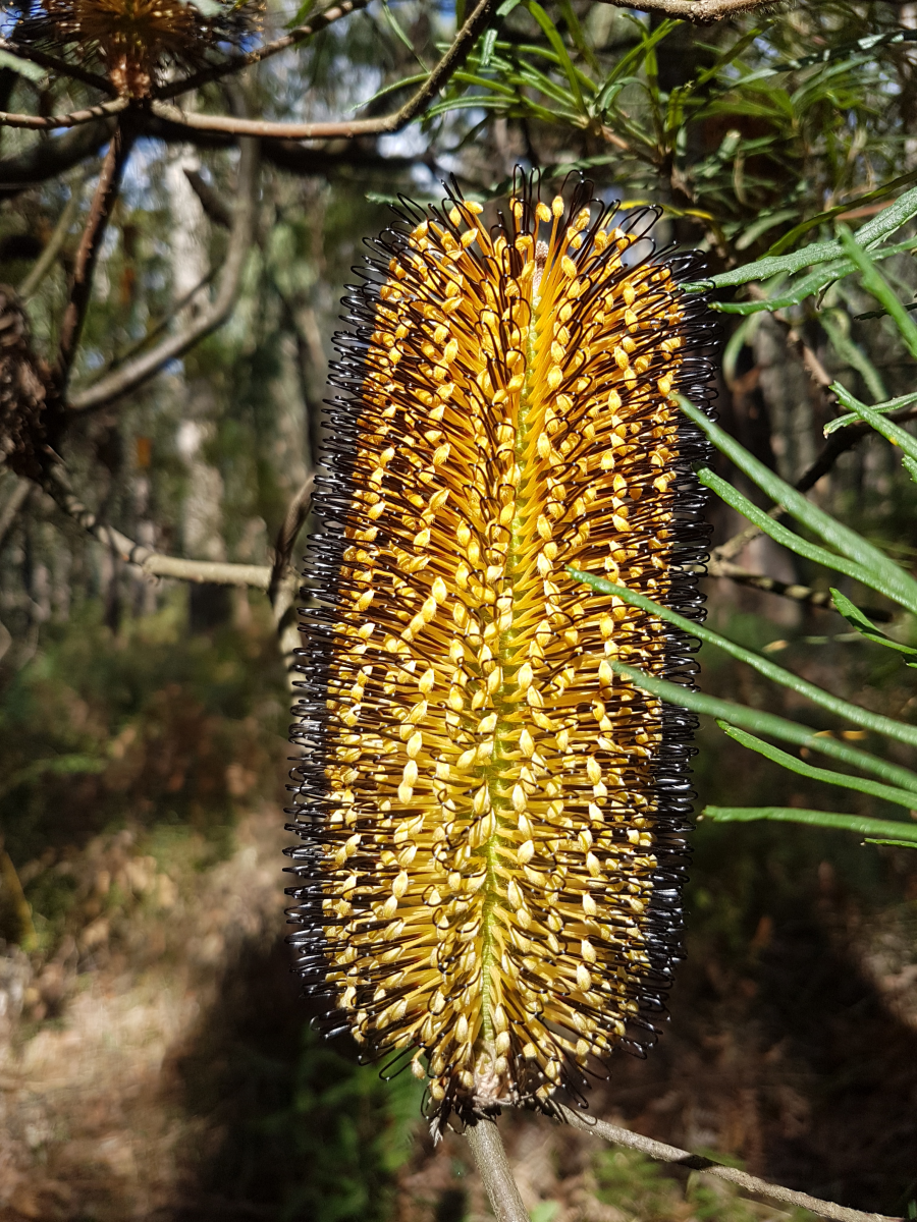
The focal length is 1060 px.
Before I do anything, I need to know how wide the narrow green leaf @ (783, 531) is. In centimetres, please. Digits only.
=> 0.3
